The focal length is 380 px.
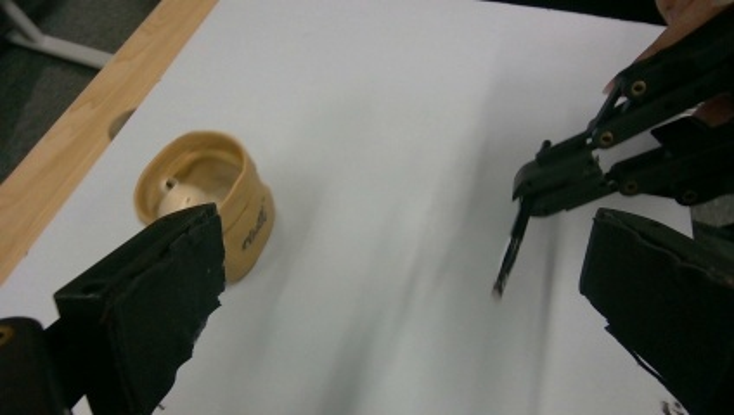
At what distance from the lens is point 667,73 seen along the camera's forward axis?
0.146 m

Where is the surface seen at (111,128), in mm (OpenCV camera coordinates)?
(-266, -83, 388)

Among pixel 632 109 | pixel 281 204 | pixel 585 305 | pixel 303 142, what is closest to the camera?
pixel 632 109

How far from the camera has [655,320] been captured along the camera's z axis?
0.228 feet

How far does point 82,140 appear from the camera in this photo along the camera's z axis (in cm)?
38.3

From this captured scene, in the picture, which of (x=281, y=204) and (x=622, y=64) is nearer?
(x=281, y=204)

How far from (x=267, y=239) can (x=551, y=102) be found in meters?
0.287

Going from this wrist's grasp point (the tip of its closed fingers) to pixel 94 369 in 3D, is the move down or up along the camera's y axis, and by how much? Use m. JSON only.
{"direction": "down", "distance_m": 0.017}

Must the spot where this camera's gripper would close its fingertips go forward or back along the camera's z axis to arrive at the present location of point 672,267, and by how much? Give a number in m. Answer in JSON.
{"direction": "back", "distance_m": 0.048}

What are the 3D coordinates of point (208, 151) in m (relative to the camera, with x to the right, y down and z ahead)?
(-0.112, -0.040, 0.265)

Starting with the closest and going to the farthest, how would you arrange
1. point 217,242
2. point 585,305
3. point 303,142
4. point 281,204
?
point 217,242, point 585,305, point 281,204, point 303,142

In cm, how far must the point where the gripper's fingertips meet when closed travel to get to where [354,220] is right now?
19.1

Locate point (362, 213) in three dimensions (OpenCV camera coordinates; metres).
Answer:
(-0.004, 0.005, 0.306)

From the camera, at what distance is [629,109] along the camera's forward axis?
0.161 meters

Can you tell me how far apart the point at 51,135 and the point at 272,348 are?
1.120 feet

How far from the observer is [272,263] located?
28.8 centimetres

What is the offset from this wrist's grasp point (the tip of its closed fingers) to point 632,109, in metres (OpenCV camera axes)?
(0.104, -0.050, 0.046)

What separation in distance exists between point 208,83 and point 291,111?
0.327 ft

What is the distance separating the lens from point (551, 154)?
18.3 centimetres

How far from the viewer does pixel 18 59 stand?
4.582 ft

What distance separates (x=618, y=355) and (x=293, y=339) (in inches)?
8.61

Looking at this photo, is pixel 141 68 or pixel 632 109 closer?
pixel 632 109

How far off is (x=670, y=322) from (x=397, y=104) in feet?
1.043

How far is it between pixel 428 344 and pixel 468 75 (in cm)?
26.3

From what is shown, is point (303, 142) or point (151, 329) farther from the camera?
point (303, 142)

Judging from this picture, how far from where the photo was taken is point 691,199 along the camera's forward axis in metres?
0.166

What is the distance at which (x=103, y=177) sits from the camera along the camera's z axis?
33.5 centimetres
